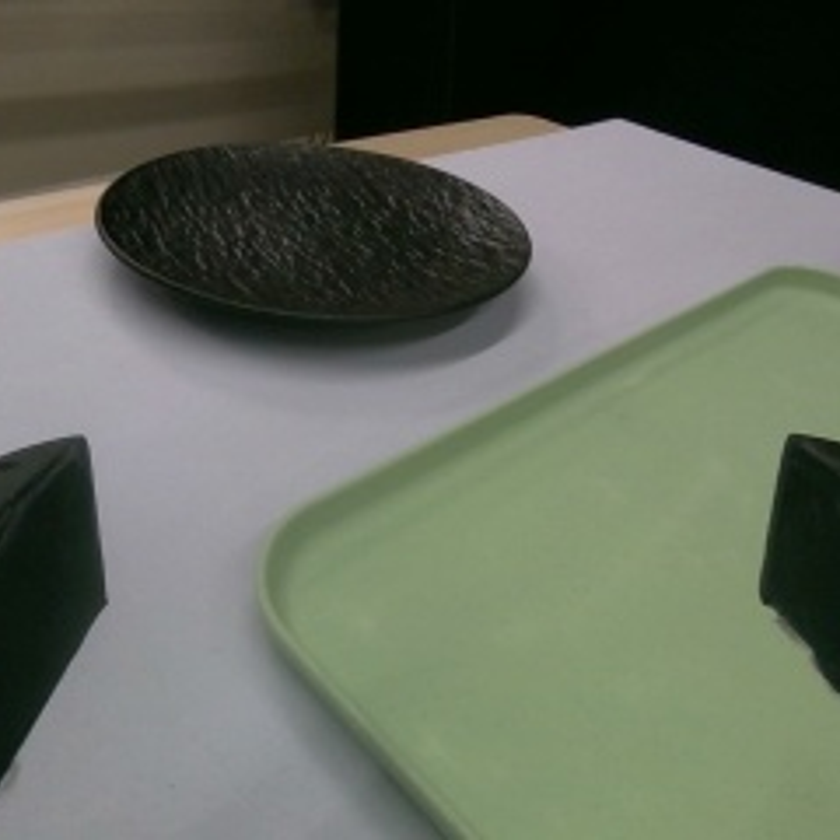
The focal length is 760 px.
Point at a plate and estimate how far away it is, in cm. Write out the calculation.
Position in the image: (313, 229)
Edge pixels: (96, 210), (531, 253)
Size in pixels = √((531 - 96)² + (253 - 210)²) = 437 px
Real size ≈ 20.6 cm
Distance = focal length · real size / size in pixels = 760 · 20.6 / 437 = 35.8 cm
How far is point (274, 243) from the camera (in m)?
0.377
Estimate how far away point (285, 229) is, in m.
0.391
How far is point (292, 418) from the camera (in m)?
0.278
